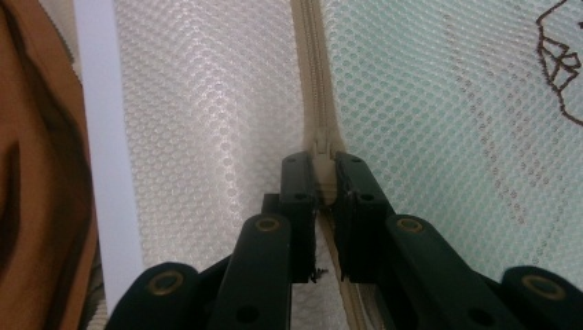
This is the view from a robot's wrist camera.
Query: How far is the zipper slider near <323, 147> located from point <305, 37>? (Unit: m) No need to be exact.
Result: 0.04
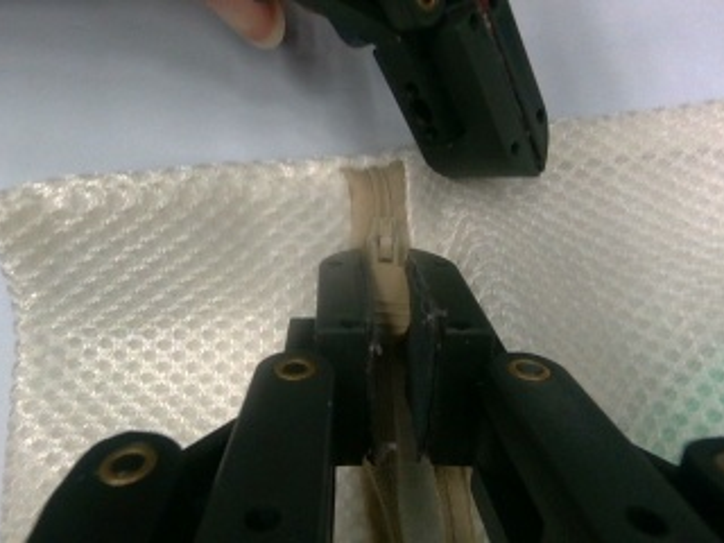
Query: How far is point <14, 410> located from point <521, 53>? (Unit: m) No need to be exact.
Result: 0.14
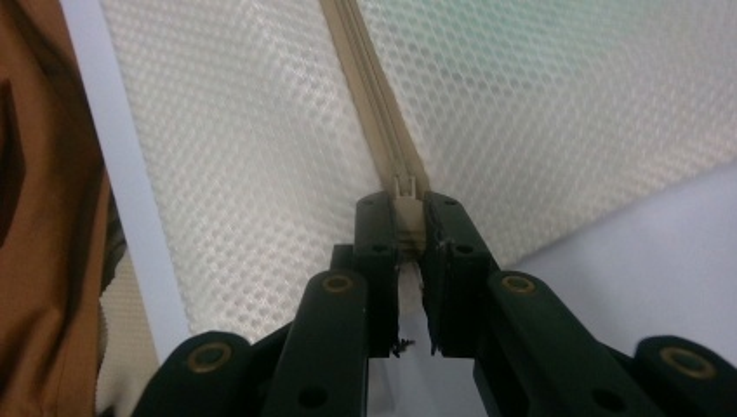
Query: How far is the zipper near <365, 86> located from point <626, 282>? (Unit: m) No need to be exact.
Result: 0.11
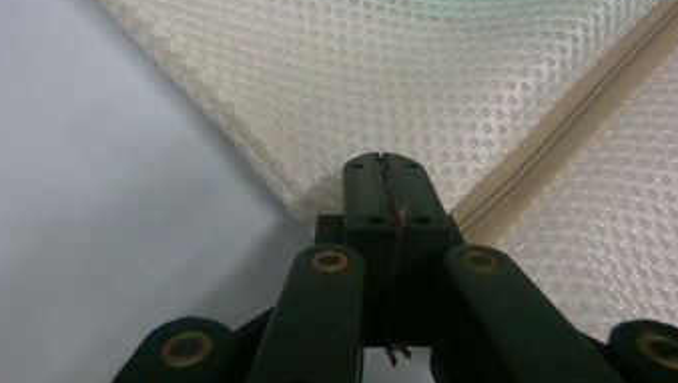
Query: How far is point <404, 107> located from the zipper near <594, 97>? (Unit: m) No need to be exact.
Result: 0.06
